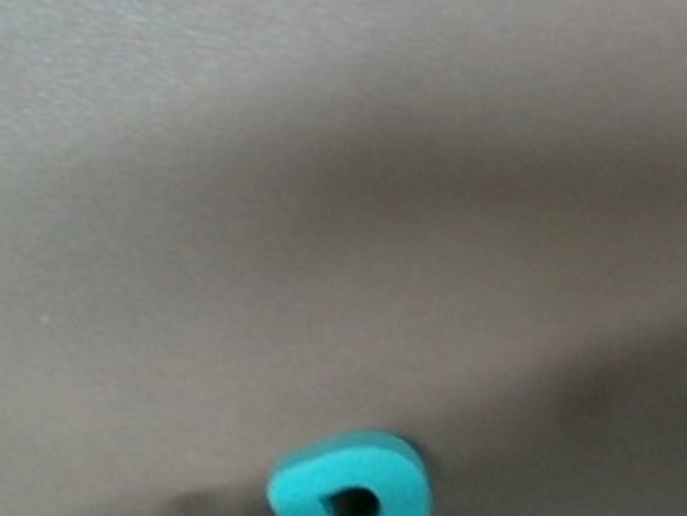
Any idea how far the spot at (278,356) is from the spot at (238,309)? I need it in centimetres. 1.0
How far is the spot at (443,299) from me, looking through this camera? I need it in centimetres. 16.3
How far is the spot at (443,299) to the spot at (557,280)? I need it in centimetres. 2.0
What's the range from the camera to the spot at (278,356)? I need it in centimetres. 16.6
How far is the spot at (238,309) from where the picture was taken? I need it in centimetres. 16.4
If you stretched a string from the spot at (181,366) straight to the spot at (231,425), how long would it be? I need it in centimetres. 1.3
What is the distance between the camera and the spot at (557,280)? I need it in centimetres. 16.1
